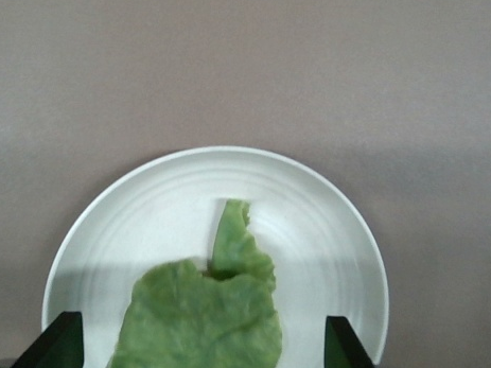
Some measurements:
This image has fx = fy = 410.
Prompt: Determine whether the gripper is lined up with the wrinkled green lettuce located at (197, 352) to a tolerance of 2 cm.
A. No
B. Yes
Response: A. No

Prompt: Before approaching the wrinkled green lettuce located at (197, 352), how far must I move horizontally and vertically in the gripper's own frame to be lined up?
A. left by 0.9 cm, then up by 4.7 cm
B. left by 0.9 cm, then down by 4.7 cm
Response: B. left by 0.9 cm, then down by 4.7 cm

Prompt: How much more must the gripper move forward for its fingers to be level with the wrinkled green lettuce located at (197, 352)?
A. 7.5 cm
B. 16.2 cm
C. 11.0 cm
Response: A. 7.5 cm

